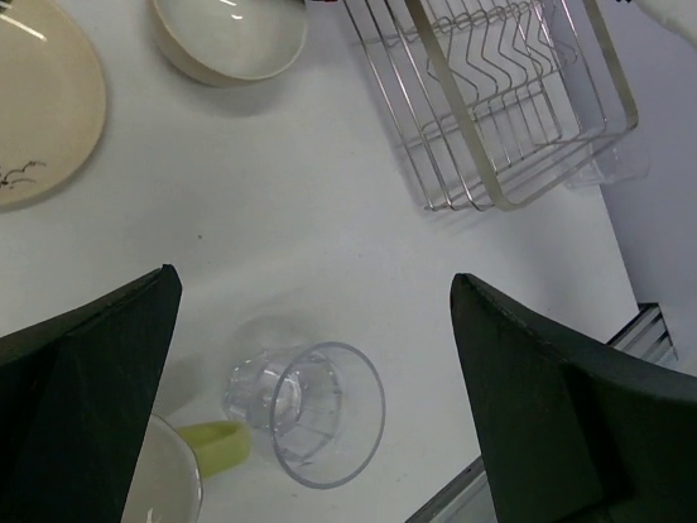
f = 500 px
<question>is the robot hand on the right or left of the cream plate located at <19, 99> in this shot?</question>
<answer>Right</answer>
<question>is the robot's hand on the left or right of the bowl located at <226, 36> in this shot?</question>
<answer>Right</answer>
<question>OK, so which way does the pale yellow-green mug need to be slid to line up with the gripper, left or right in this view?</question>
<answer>Right</answer>
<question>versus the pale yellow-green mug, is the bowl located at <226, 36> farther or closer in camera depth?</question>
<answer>Farther</answer>
